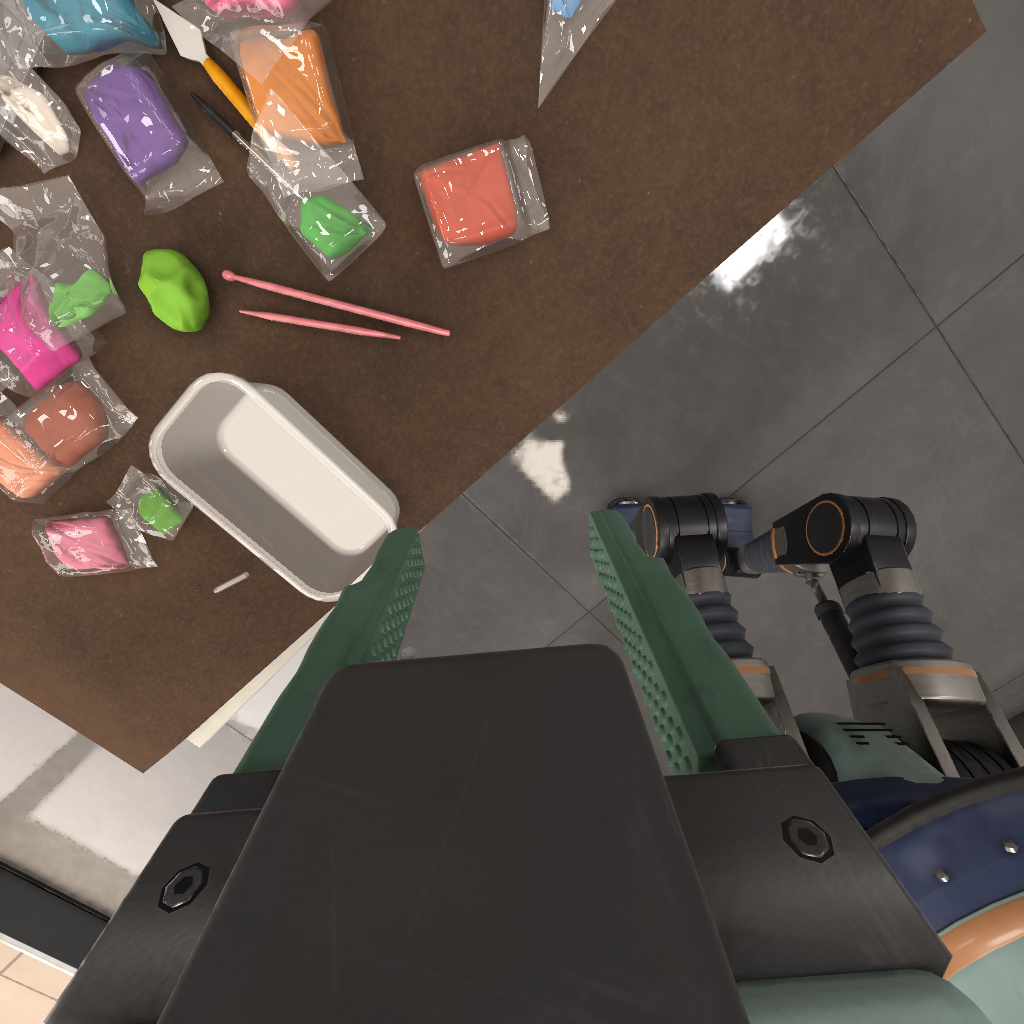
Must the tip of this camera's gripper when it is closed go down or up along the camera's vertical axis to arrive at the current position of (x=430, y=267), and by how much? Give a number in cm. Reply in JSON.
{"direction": "up", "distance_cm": 17.7}

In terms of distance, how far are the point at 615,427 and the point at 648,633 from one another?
105.2 cm

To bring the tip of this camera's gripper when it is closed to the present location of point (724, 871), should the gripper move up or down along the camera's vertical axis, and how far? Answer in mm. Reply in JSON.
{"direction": "down", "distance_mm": 26}

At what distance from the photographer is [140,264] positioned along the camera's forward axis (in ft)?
1.049

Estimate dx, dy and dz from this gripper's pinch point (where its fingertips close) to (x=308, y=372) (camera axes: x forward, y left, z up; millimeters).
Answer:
(175, 146, 112)

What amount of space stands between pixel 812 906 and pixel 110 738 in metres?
0.633

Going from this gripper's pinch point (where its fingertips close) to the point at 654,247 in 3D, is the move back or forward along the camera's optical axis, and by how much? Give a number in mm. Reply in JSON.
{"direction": "forward", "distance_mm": 148}

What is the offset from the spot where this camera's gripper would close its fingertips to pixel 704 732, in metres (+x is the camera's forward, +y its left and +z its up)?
(-0.093, -0.034, -0.025)

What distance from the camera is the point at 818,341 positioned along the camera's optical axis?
1.042 meters

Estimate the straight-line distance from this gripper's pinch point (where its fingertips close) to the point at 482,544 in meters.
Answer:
1.041

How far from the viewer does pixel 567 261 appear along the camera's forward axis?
31.9 centimetres

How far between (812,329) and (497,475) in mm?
772

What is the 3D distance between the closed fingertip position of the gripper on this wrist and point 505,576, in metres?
1.079

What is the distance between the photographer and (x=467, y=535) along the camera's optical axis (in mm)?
1196

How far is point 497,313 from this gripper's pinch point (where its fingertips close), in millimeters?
220

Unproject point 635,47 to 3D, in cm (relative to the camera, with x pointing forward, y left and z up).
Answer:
(28.1, -7.4, 27.8)

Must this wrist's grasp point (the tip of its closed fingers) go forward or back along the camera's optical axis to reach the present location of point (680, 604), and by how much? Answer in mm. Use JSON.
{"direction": "back", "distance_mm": 61}

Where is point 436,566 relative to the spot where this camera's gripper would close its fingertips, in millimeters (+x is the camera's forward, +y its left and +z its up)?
(1057, 195, -132)

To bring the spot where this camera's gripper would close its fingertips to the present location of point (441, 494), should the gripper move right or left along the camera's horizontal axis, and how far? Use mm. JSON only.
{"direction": "left", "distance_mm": 54}

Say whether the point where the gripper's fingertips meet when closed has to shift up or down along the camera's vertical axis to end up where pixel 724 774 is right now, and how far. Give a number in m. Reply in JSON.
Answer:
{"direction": "down", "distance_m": 0.022}
